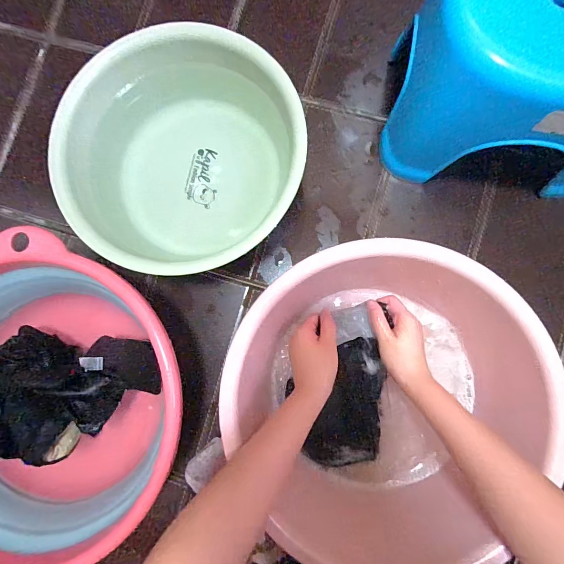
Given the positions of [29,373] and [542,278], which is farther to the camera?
[542,278]

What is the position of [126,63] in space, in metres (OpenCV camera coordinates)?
(-0.197, -0.278, 0.426)

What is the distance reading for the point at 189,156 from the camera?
0.495 m

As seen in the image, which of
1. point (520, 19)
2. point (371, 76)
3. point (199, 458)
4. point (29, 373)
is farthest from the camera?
point (371, 76)

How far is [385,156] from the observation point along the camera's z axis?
49.8cm

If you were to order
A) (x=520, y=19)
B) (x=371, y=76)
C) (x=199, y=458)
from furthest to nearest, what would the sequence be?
1. (x=371, y=76)
2. (x=199, y=458)
3. (x=520, y=19)

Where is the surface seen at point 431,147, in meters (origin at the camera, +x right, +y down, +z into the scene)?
(0.205, -0.185, 0.459)

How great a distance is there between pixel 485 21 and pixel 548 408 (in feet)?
1.379

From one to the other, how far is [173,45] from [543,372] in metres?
0.573

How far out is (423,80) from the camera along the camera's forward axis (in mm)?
425

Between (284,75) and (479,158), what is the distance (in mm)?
306

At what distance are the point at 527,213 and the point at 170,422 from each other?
546 mm

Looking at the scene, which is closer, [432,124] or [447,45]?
[447,45]

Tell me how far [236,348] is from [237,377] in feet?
0.100

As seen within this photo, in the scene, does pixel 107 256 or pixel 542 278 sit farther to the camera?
pixel 542 278

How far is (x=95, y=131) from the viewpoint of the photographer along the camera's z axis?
43.4 cm

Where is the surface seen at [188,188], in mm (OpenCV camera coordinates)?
(-137, -137, 491)

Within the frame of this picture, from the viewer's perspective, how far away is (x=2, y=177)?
553 millimetres

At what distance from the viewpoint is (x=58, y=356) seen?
1.398ft

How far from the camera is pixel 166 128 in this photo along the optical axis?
0.477 m

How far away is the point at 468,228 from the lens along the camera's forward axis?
1.632 ft

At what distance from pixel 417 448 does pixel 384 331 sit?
6.89 inches

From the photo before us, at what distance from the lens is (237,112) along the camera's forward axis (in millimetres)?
484
